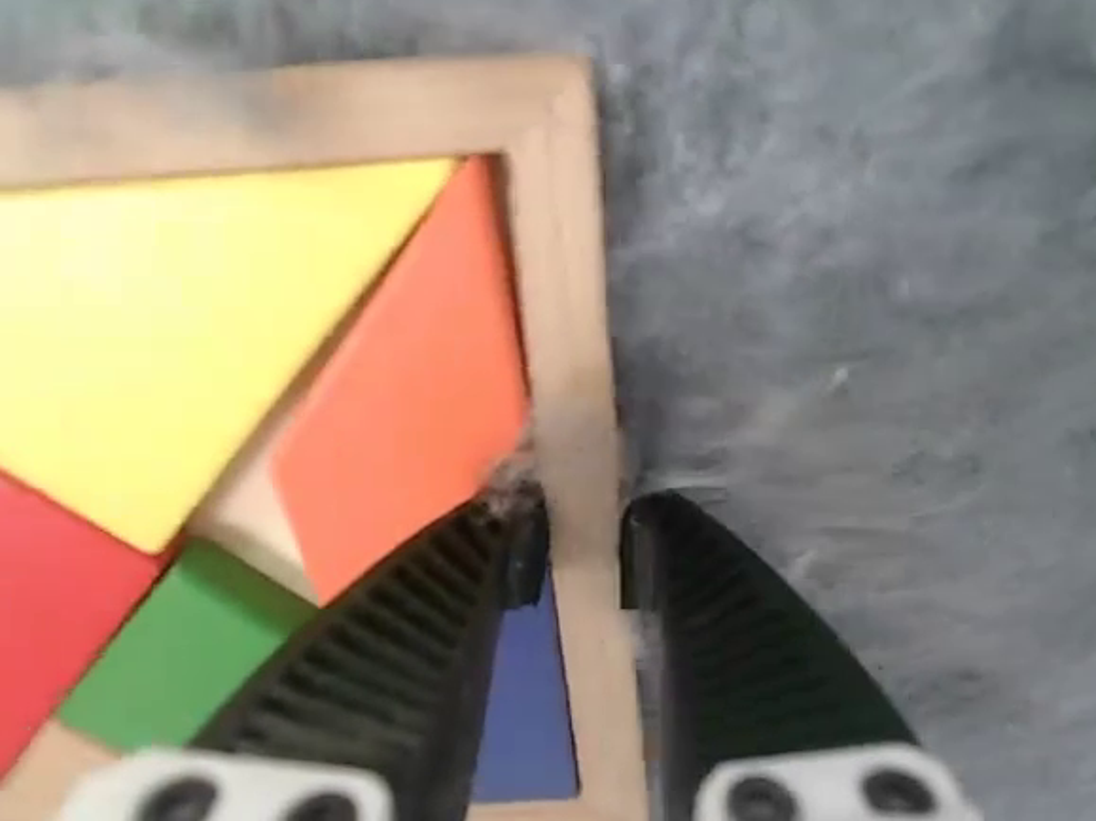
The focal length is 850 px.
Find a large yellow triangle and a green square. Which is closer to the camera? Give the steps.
Large yellow triangle: pixel (165, 305), depth ≈ 12.1 cm
Green square: pixel (216, 617), depth ≈ 14.4 cm
Depths: 12.1 < 14.4
Closer: large yellow triangle
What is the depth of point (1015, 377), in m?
0.124
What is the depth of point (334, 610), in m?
0.098
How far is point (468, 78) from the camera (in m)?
0.107
